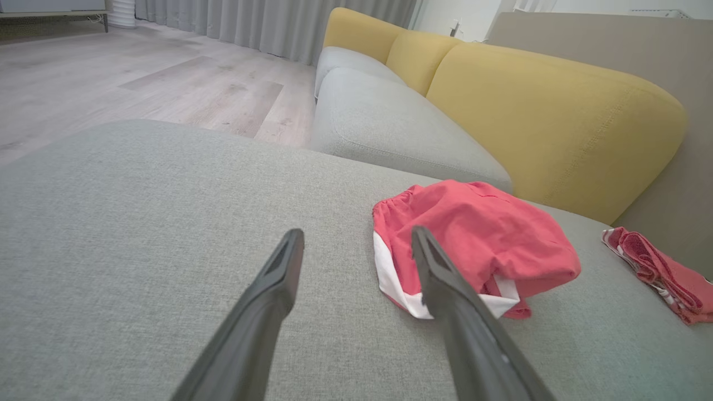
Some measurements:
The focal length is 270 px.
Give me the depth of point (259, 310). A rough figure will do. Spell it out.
Seventy-one millimetres
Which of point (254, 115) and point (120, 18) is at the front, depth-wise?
Point (254, 115)
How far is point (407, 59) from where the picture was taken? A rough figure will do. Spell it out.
Two thousand twenty-six millimetres
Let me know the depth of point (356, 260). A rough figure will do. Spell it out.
Two hundred fifty-five millimetres
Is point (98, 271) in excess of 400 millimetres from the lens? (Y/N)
N
